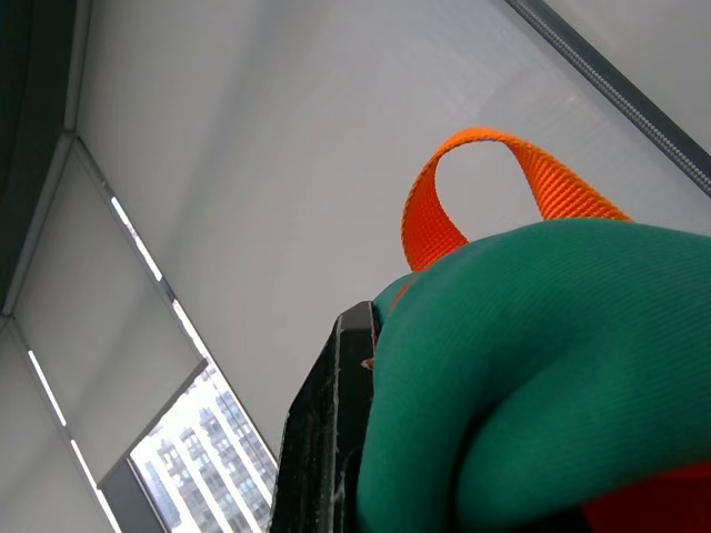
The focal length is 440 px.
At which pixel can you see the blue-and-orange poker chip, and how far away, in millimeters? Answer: I can't spot any blue-and-orange poker chip.
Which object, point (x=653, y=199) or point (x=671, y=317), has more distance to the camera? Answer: Point (x=653, y=199) is deeper.
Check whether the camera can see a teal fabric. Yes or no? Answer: yes
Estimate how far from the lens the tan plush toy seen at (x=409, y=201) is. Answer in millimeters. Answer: I don't see the tan plush toy anywhere in the frame.
